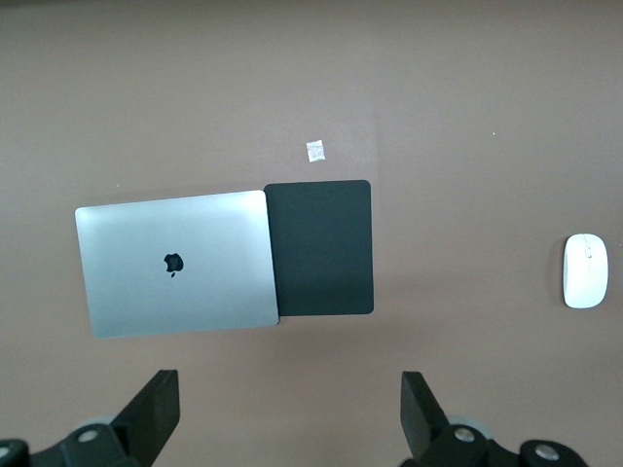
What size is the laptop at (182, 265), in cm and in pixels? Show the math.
Physical size ≈ 30.2 cm
Endpoints: (84, 275), (271, 257)
Size in the image = √((271 - 84)² + (275 - 257)²) = 188 px
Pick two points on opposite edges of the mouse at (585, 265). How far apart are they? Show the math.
Physical size ≈ 11.2 cm
Endpoints: (585, 233), (585, 307)
Size in the image = 307 - 233 = 74 px
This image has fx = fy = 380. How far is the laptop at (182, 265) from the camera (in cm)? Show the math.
Distance = focal length × physical size / size in the image = 380 × 30.2 / 188 = 61.0 cm
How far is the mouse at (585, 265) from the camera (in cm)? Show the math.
Distance = focal length × physical size / size in the image = 380 × 11.2 / 74 = 57.5 cm
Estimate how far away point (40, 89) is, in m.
0.580
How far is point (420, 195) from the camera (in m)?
0.569
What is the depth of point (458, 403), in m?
0.599
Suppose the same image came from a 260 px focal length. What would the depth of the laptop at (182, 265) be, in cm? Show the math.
Distance = focal length × physical size / size in the image = 260 × 30.2 / 188 = 41.8 cm
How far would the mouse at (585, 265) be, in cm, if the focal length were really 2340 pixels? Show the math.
Distance = focal length × physical size / size in the image = 2340 × 11.2 / 74 = 354.2 cm
